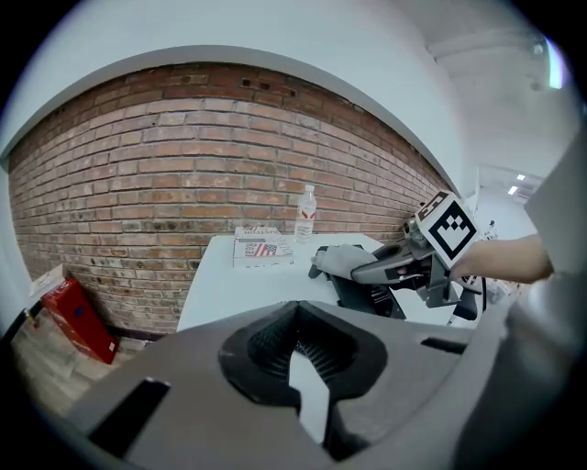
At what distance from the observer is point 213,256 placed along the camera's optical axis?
1.227 feet

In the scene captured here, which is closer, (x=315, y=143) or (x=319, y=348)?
(x=319, y=348)

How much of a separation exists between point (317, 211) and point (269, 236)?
292mm

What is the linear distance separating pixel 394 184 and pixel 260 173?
0.896 meters

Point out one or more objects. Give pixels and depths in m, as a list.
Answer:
- telephone [367,297]: 0.214 m
- cloth [338,261]: 0.235 m

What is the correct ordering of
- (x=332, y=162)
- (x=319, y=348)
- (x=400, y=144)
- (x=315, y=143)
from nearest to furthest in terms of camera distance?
(x=319, y=348) < (x=315, y=143) < (x=332, y=162) < (x=400, y=144)

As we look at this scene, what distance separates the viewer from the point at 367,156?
666 millimetres

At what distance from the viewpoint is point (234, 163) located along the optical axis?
467mm

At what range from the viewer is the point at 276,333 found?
0.248 feet

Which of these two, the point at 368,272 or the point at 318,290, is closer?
the point at 368,272

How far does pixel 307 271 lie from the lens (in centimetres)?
37.3

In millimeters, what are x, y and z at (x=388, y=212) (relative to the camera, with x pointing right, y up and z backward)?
(668, 156, -879)

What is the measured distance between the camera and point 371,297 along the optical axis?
216 millimetres

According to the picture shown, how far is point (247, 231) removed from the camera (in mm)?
509

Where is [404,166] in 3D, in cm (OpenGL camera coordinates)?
(81.3, 50.2, -80.8)

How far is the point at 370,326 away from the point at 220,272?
0.341m

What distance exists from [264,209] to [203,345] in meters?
0.554

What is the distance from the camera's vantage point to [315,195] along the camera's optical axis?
0.633 m
